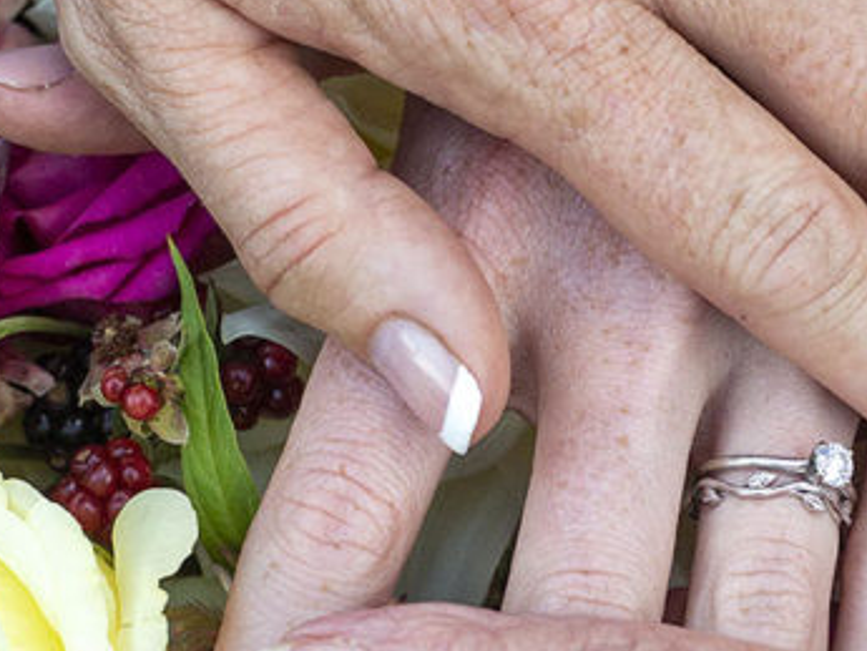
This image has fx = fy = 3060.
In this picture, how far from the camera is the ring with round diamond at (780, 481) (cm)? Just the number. 40.6
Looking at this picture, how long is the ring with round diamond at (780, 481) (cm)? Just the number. 2.2
